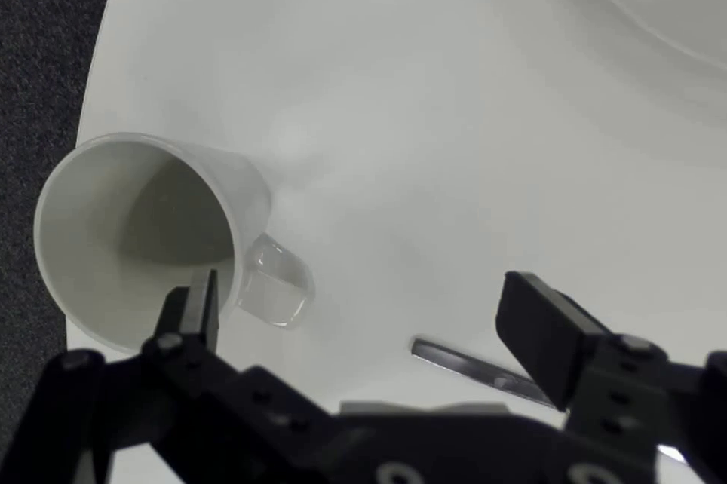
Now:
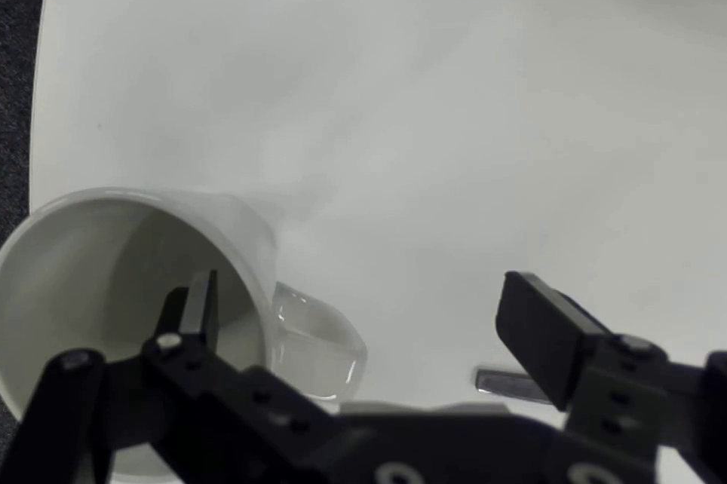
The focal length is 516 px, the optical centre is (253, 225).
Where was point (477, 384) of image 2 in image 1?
[413, 351]
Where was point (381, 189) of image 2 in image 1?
[367, 175]
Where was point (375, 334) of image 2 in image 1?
[339, 294]
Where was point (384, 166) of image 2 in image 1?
[373, 155]
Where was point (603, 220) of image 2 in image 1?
[545, 236]
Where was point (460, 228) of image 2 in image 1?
[426, 219]
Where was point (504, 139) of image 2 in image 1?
[477, 152]
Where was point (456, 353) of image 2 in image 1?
[402, 323]
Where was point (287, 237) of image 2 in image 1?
[282, 199]
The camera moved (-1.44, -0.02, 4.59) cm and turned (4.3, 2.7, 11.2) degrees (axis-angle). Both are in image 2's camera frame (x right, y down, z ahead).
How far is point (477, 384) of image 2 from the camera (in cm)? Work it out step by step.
Same point in image 1: (413, 351)
Lens distortion: small
With the camera's turn undone = (413, 351) rotated by (-4.3, -2.7, -11.2) degrees = (415, 359)
Parallax in x = 415 - 477 = -62 px
Pixels from centre = 415 - 253 = 162 px
Depth = (focal length · move right - pixels from centre · move ahead) / parallax = (516 · (-1.44) - 162 · 4.59) / (-62) = (-743.04 - 743.58) / (-62) = -1486.62 / (-62) = 24.0 cm
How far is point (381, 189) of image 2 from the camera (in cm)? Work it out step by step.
Same point in image 1: (367, 175)
Lens distortion: small
With the camera's turn undone = (367, 175) rotated by (-4.3, -2.7, -11.2) degrees = (333, 195)
Parallax in x = 333 - 381 = -48 px
Pixels from centre = 333 - 253 = 80 px
Depth = (focal length · move right - pixels from centre · move ahead) / parallax = (516 · (-1.44) - 80 · 4.59) / (-48) = (-743.04 - 367.2) / (-48) = -1110.24 / (-48) = 23.1 cm
